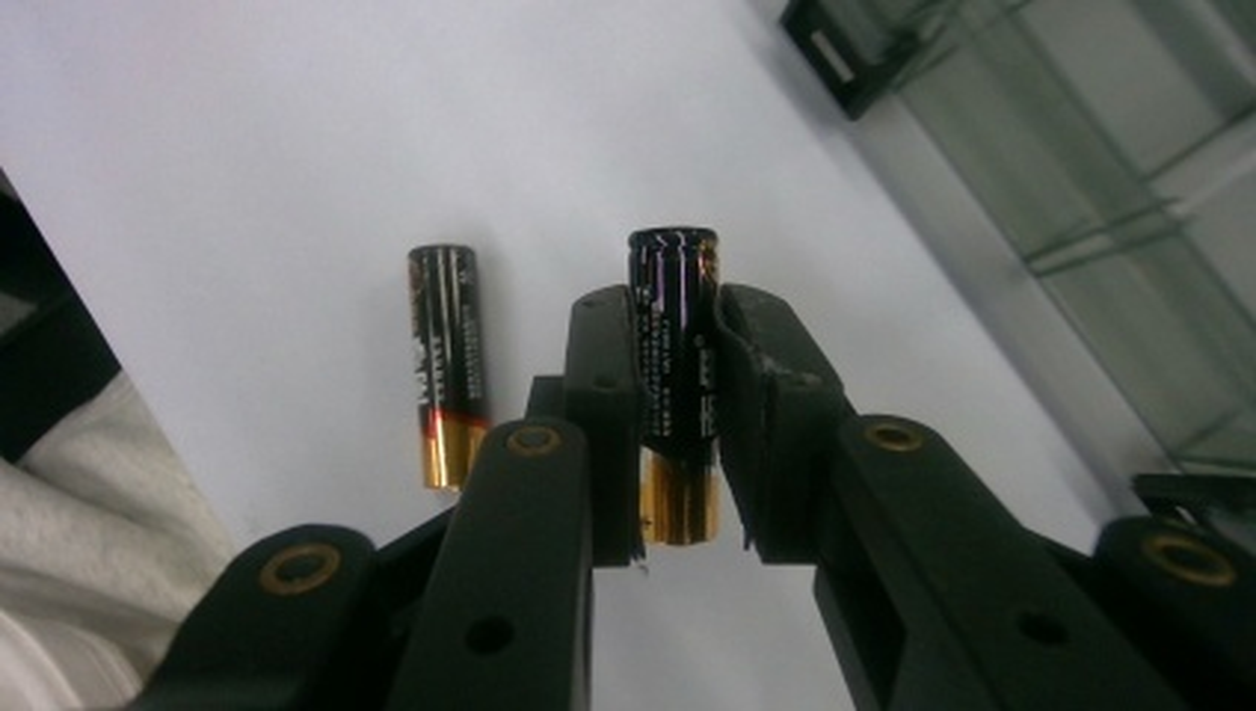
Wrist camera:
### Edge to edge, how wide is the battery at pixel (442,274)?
1.3 cm

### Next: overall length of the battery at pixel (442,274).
4.9 cm

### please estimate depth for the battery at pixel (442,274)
12.9 cm

